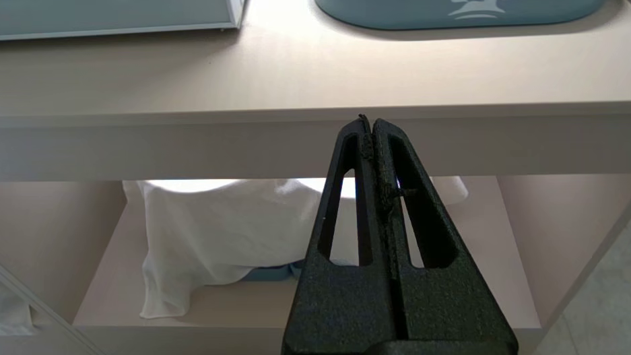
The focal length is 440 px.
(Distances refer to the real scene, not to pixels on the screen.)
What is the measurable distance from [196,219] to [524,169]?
483 millimetres

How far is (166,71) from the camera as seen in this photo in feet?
1.420

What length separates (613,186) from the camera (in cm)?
51.4

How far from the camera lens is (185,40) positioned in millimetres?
468

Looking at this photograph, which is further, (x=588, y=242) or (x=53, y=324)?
(x=53, y=324)

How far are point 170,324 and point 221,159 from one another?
47.7cm

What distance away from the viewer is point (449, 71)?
1.307ft

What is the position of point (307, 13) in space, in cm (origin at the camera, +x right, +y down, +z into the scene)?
(-0.9, -18.5, 48.8)

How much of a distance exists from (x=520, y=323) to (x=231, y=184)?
21.10 inches

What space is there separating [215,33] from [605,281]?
1227 mm

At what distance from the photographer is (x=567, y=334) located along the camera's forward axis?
3.623ft

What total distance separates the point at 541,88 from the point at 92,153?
42.6 cm

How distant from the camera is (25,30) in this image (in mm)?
460

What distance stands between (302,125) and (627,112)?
0.937 ft

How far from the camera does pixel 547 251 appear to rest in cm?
69.6

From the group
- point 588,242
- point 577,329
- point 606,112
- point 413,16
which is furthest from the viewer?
point 577,329

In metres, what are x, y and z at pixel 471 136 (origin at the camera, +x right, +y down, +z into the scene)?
(0.143, -0.038, 0.396)

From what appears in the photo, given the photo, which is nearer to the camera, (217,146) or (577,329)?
(217,146)

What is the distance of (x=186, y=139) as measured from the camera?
16.28 inches

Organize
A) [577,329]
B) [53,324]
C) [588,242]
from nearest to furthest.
[588,242] < [53,324] < [577,329]

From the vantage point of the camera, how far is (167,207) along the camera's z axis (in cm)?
69.3

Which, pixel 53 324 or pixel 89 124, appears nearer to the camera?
pixel 89 124

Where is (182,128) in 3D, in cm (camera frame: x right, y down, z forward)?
(-12.1, -4.5, 40.4)
